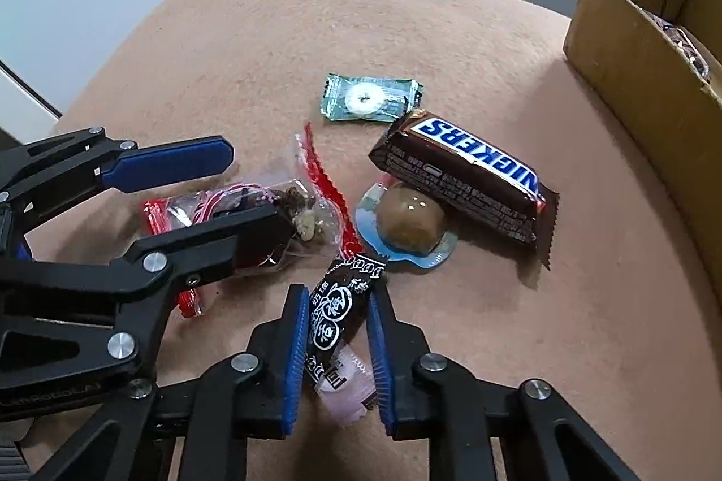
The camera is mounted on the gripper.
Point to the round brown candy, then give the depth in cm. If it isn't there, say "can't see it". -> 410,223, 11.8 cm
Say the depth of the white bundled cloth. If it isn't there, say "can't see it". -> can't see it
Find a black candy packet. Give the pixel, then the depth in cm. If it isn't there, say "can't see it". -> 337,313, 11.2 cm
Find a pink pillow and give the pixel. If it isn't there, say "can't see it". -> can't see it
